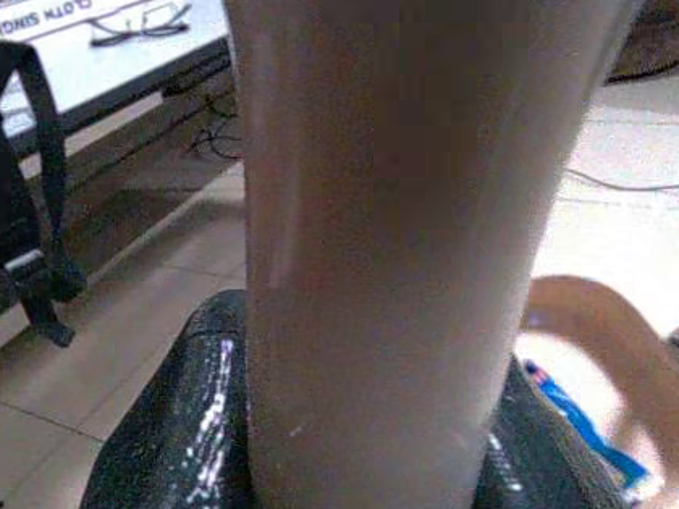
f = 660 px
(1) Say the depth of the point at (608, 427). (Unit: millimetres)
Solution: 549 mm
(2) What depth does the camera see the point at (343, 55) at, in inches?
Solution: 2.1 in
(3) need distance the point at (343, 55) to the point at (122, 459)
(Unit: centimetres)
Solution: 4.1 cm
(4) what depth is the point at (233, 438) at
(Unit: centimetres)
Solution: 6.1 cm
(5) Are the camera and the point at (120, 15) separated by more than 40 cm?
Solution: yep
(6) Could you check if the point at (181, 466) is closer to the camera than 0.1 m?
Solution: yep
